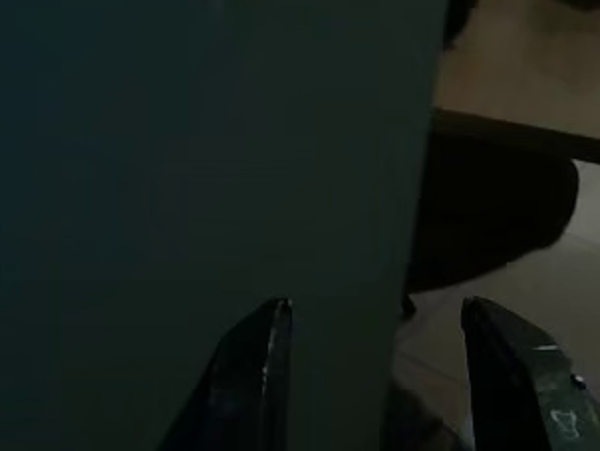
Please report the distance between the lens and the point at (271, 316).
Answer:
10.3 cm.
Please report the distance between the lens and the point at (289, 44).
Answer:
34.3 cm.
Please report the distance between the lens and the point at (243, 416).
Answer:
8.2 cm.
